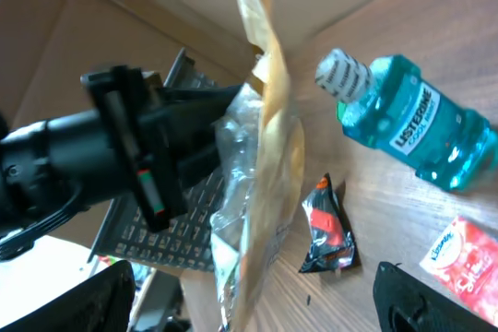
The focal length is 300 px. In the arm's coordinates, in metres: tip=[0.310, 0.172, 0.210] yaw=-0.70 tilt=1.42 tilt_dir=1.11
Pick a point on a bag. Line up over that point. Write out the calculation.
Bag: at (262, 175)
Going straight down, the gripper lands: below the picture
Gap right in the picture: about -0.001 m
Gap up in the picture: about 0.050 m
Picture right, in the arm's axes = (cos(yaw), sin(yaw)) = (cos(-0.70), sin(-0.70)) = (0.765, -0.644)
Picture up, in the arm's axes = (-sin(yaw), cos(yaw)) = (0.644, 0.765)
Move = gap right * picture right + gap up * picture up = -0.001 * (0.765, -0.644) + 0.050 * (0.644, 0.765) = (0.031, 0.039) m
Goal = tip + move = (0.310, 0.172) + (0.031, 0.039) = (0.341, 0.211) m
Distance to move = sqrt(0.031^2 + 0.039^2) = 0.050 m
Lined up to begin with (within 0.02 m)? 0.050 >= 0.02, so no
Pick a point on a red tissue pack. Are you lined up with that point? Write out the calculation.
Red tissue pack: at (469, 263)
Going straight down, the gripper lands: below the picture
Gap right in the picture: about -0.006 m
Gap up in the picture: about 0.071 m
Picture right, in the arm's axes = (cos(yaw), sin(yaw)) = (cos(-0.70), sin(-0.70)) = (0.765, -0.644)
Picture up, in the arm's axes = (-sin(yaw), cos(yaw)) = (0.644, 0.765)
Move = gap right * picture right + gap up * picture up = -0.006 * (0.765, -0.644) + 0.071 * (0.644, 0.765) = (0.041, 0.058) m
Goal = tip + move = (0.310, 0.172) + (0.041, 0.058) = (0.351, 0.230) m
Distance to move = sqrt(0.041^2 + 0.058^2) = 0.071 m
Lined up (within 0.02 m)? 0.071 >= 0.02, so no
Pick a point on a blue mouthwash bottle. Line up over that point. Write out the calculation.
Blue mouthwash bottle: at (415, 120)
Going straight down, the gripper lands: below the picture
Gap right in the picture: about 0.034 m
Gap up in the picture: about 0.162 m
Picture right, in the arm's axes = (cos(yaw), sin(yaw)) = (cos(-0.70), sin(-0.70)) = (0.765, -0.644)
Picture up, in the arm's axes = (-sin(yaw), cos(yaw)) = (0.644, 0.765)
Move = gap right * picture right + gap up * picture up = 0.034 * (0.765, -0.644) + 0.162 * (0.644, 0.765) = (0.130, 0.102) m
Goal = tip + move = (0.310, 0.172) + (0.130, 0.102) = (0.440, 0.274) m
Distance to move = sqrt(0.130^2 + 0.102^2) = 0.165 m
Lined up to begin with (within 0.02 m)? 0.165 >= 0.02, so no
